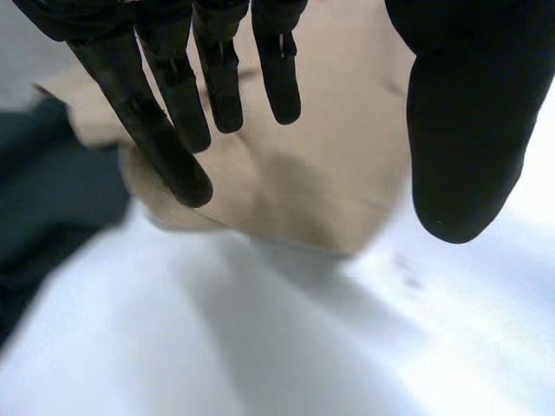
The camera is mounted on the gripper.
If I'm looking through this camera, how far away is point (73, 358)?
It's roughly 22.4 cm from the lens.
When you look at this picture and think about how far things are from the camera, which would you say is nearer, point (64, 130) or point (242, 306)?
point (242, 306)
For point (62, 153) and point (75, 367), whose distance to the camera is larger?
Looks like point (62, 153).
Depth reading at point (71, 114)?
33.0 cm, roughly.
What depth would a depth sensor at the camera report for point (289, 185)?
Somewhere near 27.1 cm.
